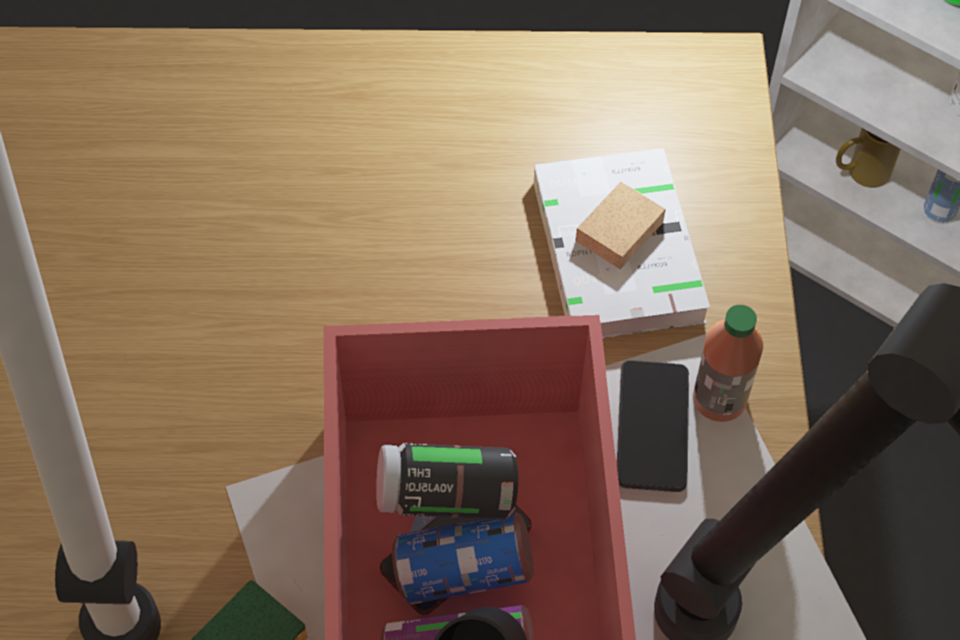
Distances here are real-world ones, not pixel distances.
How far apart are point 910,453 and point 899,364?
168.1 cm

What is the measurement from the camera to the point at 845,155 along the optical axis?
105.52 inches

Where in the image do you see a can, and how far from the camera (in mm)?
(462, 558), 1502 mm

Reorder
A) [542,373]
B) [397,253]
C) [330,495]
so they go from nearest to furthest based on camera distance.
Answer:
[330,495] < [542,373] < [397,253]

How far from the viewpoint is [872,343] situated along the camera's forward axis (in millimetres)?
2748

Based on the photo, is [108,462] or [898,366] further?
[108,462]

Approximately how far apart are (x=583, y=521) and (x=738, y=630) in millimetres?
182

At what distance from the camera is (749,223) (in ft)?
5.959

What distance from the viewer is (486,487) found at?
4.848 ft

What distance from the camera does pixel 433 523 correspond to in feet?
5.262

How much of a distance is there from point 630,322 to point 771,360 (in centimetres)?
15.3

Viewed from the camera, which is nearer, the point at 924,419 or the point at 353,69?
the point at 924,419

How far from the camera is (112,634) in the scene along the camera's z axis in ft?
4.958

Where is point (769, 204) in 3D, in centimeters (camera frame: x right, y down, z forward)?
(32.3, -12.9, 183.1)

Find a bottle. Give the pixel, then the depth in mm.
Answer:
(728, 365), 1590 mm

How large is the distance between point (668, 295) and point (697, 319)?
0.043 metres

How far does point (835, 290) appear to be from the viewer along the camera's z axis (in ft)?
9.177

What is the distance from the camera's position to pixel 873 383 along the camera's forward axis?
3.465ft

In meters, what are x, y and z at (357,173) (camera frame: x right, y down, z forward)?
(-0.138, -0.165, 1.848)
